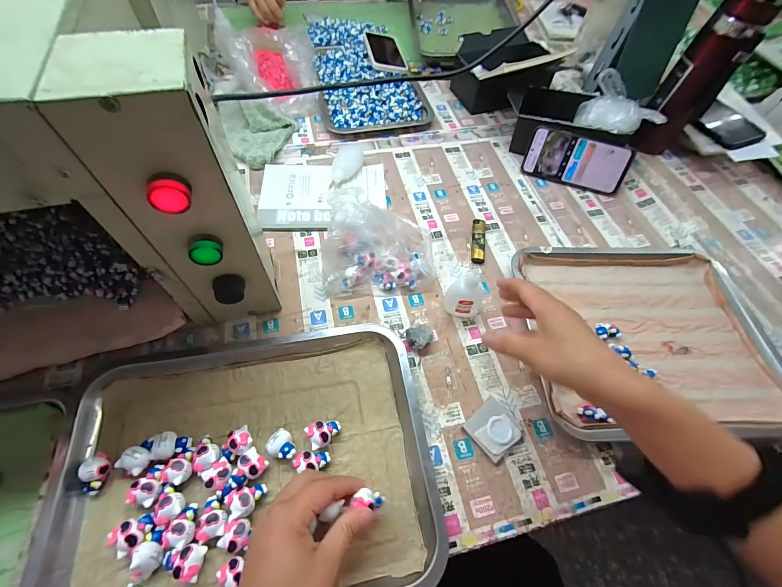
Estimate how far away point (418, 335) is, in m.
0.42
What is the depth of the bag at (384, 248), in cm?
45.6
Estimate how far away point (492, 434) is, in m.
0.37
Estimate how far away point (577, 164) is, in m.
0.58
